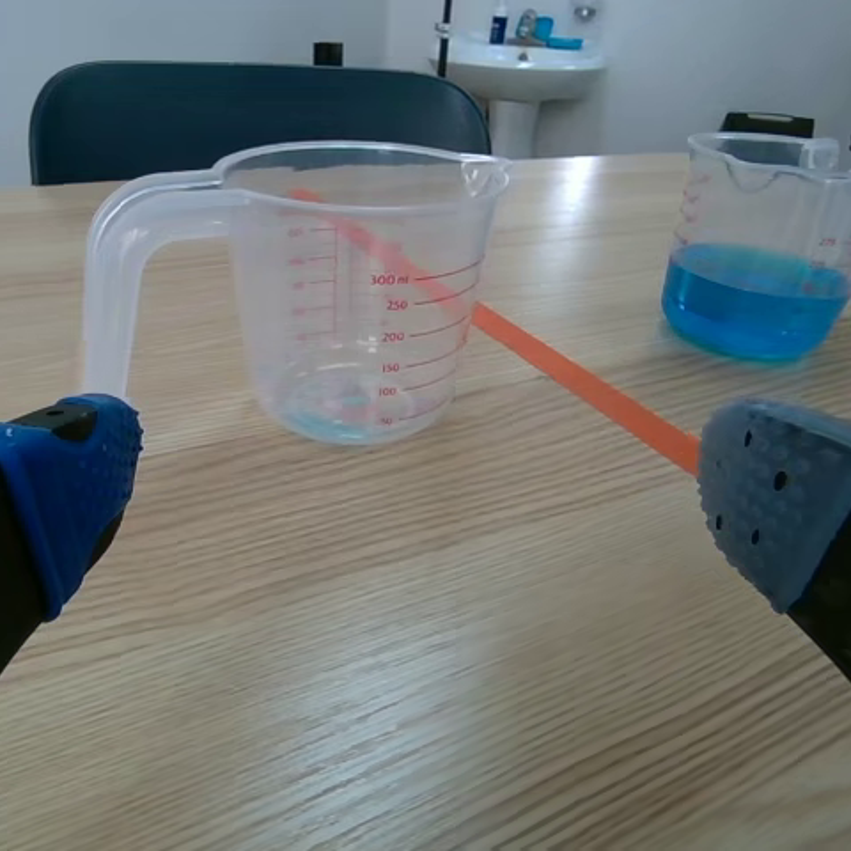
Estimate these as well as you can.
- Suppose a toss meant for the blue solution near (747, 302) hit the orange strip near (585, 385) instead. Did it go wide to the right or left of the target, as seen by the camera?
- Left.
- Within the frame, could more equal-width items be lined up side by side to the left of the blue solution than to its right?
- Yes.
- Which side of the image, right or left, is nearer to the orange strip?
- Right.
